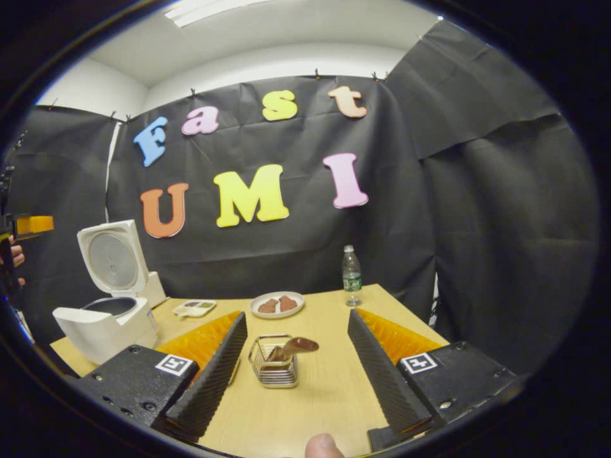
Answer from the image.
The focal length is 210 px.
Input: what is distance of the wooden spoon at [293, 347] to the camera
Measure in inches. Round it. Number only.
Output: 10
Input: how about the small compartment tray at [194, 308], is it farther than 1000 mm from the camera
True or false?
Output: false
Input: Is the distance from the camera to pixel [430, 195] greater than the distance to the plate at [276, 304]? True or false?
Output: true
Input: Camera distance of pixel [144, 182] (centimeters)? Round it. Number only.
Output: 87
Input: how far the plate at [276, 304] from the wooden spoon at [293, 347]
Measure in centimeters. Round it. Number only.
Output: 51
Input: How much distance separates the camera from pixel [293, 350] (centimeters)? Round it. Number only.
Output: 25
